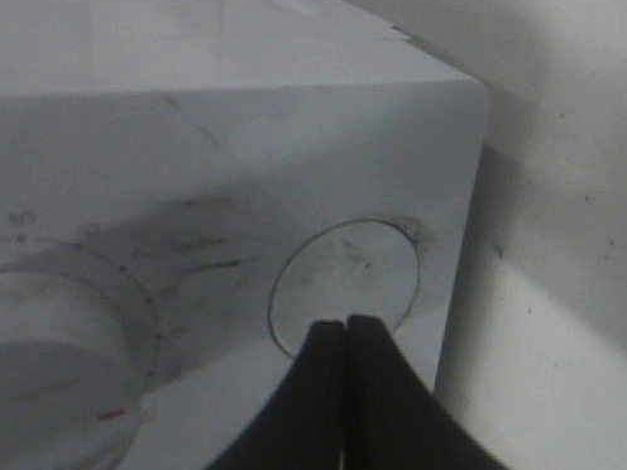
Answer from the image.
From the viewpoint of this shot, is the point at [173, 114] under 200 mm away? Yes.
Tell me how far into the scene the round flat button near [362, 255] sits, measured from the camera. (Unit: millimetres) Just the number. 129
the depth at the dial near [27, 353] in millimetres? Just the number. 91
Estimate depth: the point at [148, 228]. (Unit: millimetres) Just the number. 107
